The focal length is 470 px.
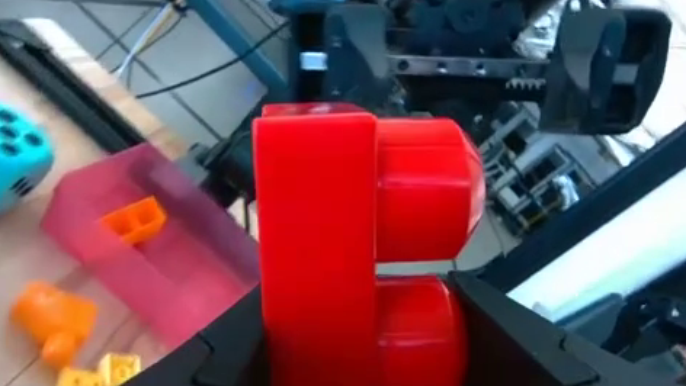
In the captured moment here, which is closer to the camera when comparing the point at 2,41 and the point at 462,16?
the point at 462,16

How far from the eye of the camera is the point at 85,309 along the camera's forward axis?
1.368 feet

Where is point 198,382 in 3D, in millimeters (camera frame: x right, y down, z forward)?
(-19, 24, 58)

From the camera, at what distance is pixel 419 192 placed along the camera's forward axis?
0.240ft

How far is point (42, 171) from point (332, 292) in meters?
0.49

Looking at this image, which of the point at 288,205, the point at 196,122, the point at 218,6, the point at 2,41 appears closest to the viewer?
the point at 288,205

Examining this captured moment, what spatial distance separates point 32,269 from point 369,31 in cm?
40.9

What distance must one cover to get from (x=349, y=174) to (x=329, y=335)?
2.7cm

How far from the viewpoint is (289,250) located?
0.232 feet

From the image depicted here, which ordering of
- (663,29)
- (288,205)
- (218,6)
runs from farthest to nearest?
(218,6)
(663,29)
(288,205)

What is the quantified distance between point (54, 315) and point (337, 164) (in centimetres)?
42.7

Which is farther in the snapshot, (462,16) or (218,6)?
(218,6)

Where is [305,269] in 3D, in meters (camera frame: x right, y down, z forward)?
(-0.006, 0.012, 0.072)

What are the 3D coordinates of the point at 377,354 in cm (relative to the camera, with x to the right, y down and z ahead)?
(0.6, 2.7, 7.8)

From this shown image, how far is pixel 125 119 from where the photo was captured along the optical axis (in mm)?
707

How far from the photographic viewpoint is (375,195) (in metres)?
0.07

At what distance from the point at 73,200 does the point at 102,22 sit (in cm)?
294.5

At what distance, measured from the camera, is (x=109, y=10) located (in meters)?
3.08

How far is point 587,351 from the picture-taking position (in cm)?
6.9

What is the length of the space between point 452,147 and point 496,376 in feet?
0.12

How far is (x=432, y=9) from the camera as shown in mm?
258

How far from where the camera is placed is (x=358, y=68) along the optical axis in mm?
219
